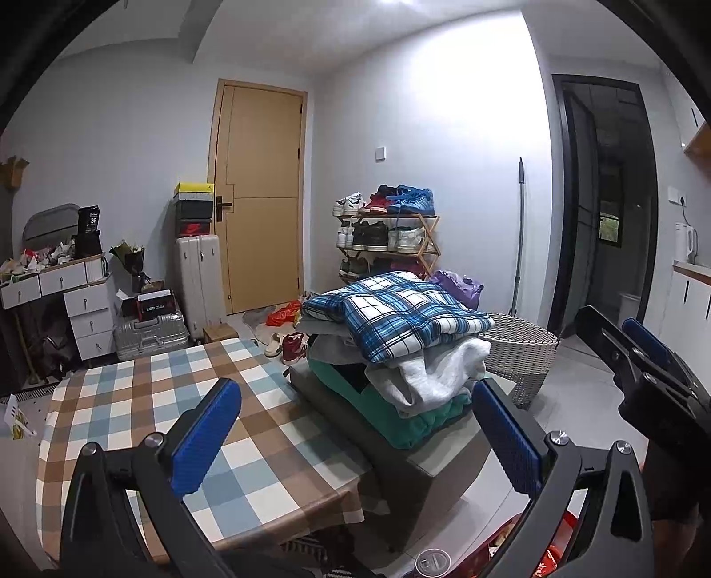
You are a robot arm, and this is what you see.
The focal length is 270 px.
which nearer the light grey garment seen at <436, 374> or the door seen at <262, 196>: the light grey garment
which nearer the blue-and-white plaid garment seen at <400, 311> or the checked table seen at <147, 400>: the blue-and-white plaid garment
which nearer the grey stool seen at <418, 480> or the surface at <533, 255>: the grey stool seen at <418, 480>
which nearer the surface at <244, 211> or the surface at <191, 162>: the surface at <191, 162>
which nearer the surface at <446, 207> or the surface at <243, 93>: the surface at <446, 207>
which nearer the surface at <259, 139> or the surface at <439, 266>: the surface at <439, 266>
